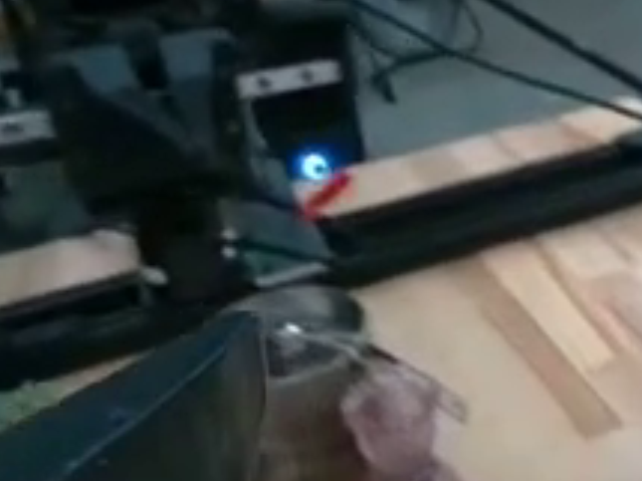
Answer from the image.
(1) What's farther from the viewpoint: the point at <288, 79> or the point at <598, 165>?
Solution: the point at <598, 165>
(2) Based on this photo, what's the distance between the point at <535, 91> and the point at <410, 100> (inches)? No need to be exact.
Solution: 15 inches
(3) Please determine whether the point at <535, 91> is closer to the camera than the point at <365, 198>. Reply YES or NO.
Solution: NO
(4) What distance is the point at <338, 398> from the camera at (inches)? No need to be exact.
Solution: 16 inches
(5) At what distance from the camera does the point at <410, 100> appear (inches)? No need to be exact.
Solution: 120 inches
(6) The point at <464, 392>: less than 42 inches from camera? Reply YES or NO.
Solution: YES
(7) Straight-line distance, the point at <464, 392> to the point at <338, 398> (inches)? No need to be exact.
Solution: 4 inches
